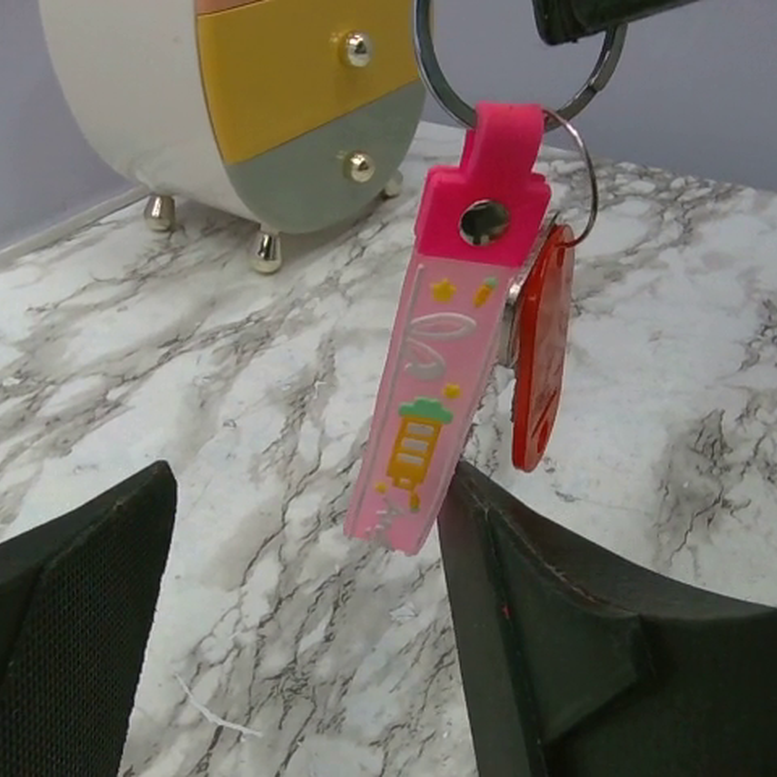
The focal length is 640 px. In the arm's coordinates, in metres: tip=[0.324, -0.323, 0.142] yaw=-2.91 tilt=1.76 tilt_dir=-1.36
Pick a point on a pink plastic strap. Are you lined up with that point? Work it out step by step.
Pink plastic strap: at (444, 347)
Where the gripper would land, going straight down: (339, 719)
Gap right in the picture: about 0.029 m
Gap up in the picture: about -0.012 m (measured in the arm's xy plane; from this camera angle, the point appears above the landing spot)
Picture right, in the arm's axes = (cos(yaw), sin(yaw)) = (cos(-2.91), sin(-2.91)) = (-0.973, -0.230)
Picture up, in the arm's axes = (-sin(yaw), cos(yaw)) = (0.230, -0.973)
Move = gap right * picture right + gap up * picture up = 0.029 * (-0.973, -0.230) + (-0.012) * (0.230, -0.973) = (-0.031, 0.005) m
New position = tip + move = (0.324, -0.323) + (-0.031, 0.005) = (0.293, -0.318) m
Length of the move = sqrt((-0.031)^2 + 0.005^2) = 0.031 m
Lined up (within 0.02 m)? 0.031 >= 0.02, so no
